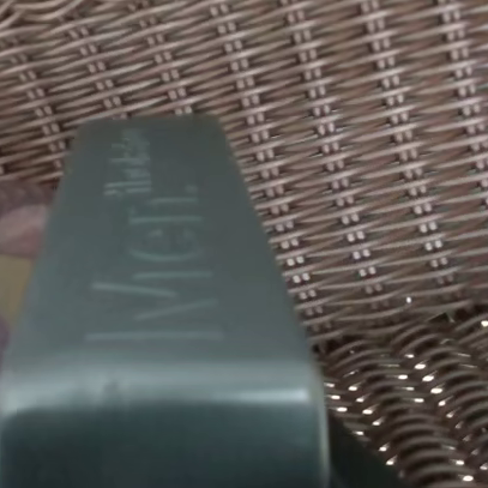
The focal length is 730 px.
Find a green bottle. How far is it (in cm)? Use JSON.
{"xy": [156, 343], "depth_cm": 8.0}
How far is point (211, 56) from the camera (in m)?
0.227
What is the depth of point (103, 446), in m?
0.077
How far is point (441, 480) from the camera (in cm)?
17.1
